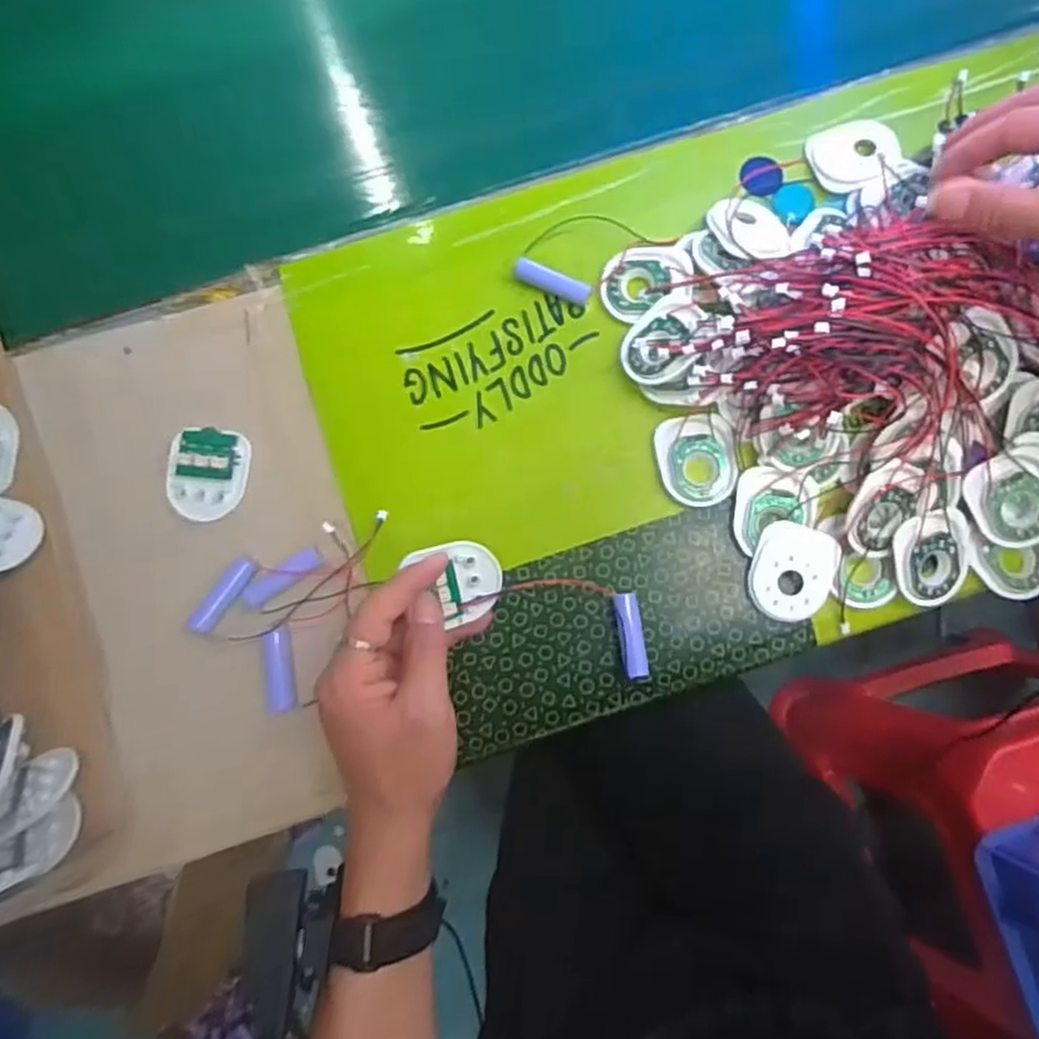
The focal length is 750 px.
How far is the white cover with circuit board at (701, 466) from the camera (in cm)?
46.1
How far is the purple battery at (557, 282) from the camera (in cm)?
48.0
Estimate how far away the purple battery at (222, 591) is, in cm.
44.5
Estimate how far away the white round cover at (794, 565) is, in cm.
44.8
